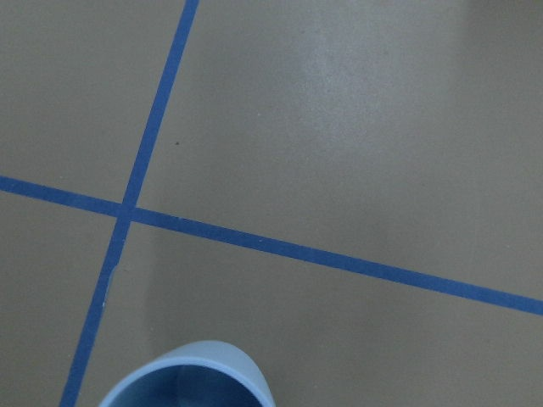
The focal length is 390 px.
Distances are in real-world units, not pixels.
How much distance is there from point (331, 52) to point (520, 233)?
0.19 m

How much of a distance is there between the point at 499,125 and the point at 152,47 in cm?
26.7

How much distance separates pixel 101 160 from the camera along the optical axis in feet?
0.91

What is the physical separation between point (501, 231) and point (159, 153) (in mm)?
250

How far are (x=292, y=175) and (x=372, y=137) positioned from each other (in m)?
0.07

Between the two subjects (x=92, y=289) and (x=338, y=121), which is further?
(x=338, y=121)

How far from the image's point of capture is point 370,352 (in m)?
0.26

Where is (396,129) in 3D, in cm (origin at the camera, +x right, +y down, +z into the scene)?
(9.2, -5.4, 28.9)

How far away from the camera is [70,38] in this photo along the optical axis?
294 millimetres

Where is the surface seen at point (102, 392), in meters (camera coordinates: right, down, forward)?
(-0.110, 0.123, 0.252)

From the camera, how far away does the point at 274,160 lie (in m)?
0.28

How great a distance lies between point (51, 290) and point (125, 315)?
2.08 inches

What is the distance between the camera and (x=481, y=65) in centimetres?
30.0

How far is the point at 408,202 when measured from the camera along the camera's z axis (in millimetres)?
280

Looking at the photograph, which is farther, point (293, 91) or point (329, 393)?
point (293, 91)

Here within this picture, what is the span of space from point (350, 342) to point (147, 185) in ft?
0.58

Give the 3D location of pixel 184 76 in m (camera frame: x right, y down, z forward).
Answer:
(-0.065, -0.093, 0.291)

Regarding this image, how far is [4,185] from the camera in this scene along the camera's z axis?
0.896ft

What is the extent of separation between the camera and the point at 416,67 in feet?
0.98

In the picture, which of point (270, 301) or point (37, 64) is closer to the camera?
point (270, 301)

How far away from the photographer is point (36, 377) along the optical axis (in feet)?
0.83
